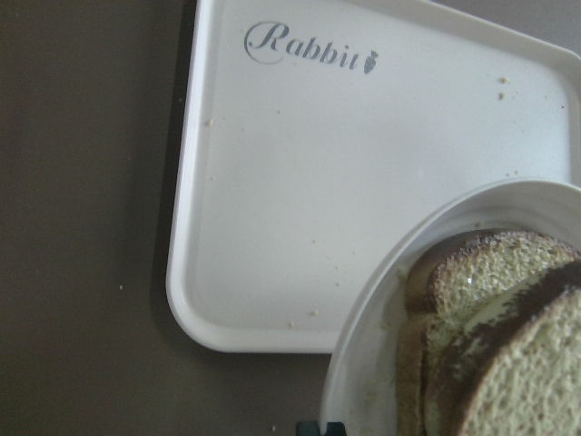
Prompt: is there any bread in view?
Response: yes, there's sliced bread at the bottom right.

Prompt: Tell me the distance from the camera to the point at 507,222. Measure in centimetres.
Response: Approximately 18.7 cm.

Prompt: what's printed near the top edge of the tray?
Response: the word "rabbit" and a small carrot-like symbol

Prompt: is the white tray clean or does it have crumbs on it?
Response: it has a few crumbs

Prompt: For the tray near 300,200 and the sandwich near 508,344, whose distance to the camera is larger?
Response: The tray.

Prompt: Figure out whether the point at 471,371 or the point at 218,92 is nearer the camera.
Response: The point at 471,371.

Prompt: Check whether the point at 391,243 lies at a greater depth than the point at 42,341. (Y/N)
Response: Y.

